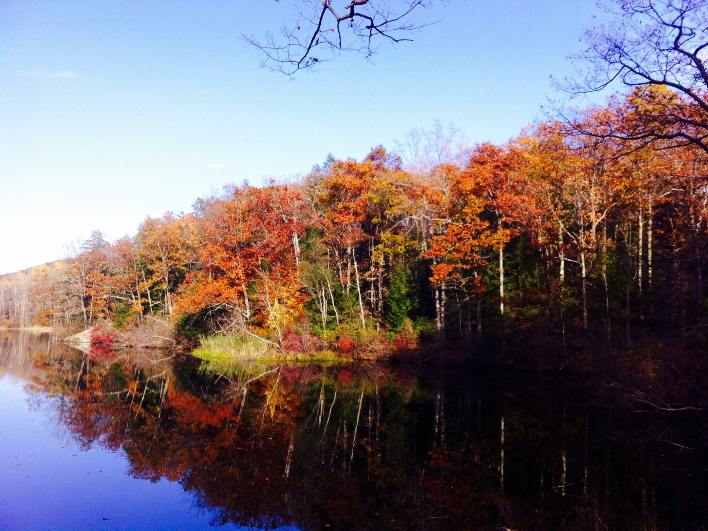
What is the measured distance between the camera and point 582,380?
57.2 feet

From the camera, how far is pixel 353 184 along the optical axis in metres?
27.4

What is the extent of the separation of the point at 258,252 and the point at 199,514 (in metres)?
22.1

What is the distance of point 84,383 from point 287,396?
335 inches

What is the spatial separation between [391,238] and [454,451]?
763 inches

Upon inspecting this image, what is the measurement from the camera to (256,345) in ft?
87.6

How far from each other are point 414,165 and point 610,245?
11252 mm

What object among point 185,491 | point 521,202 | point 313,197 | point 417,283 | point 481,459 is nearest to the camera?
point 185,491

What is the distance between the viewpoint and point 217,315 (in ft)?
101

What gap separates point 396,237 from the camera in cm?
2762

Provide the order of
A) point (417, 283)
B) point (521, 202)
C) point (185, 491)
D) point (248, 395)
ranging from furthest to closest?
point (417, 283) > point (521, 202) > point (248, 395) > point (185, 491)

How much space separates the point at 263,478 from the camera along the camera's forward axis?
7.83m

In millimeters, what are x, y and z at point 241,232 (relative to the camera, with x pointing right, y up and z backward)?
(-6852, 2040, -28505)

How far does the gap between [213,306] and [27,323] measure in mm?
56343

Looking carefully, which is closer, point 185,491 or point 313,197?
point 185,491

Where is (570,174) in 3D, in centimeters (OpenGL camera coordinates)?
(921, 388, -1991)

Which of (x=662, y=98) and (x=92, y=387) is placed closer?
(x=662, y=98)

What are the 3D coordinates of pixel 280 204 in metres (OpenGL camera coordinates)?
(-4.53, 3.72, -28.77)

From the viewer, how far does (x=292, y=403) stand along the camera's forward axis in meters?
14.4

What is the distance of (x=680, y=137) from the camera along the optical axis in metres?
9.03

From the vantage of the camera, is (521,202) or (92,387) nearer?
(92,387)

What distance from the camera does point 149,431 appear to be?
10.9 metres

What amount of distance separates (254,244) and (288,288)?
3.49m
